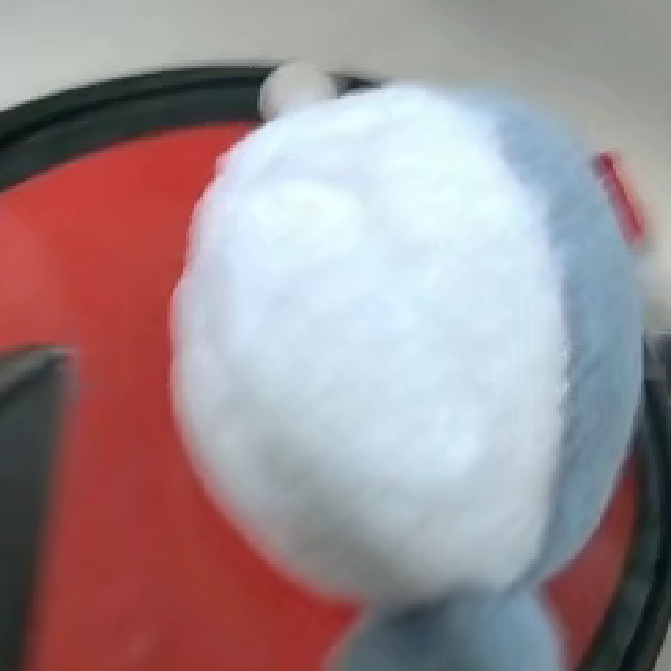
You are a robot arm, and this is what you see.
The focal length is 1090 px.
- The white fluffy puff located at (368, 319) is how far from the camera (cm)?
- That's 13.7 centimeters.
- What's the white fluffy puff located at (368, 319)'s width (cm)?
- 5.4 centimeters
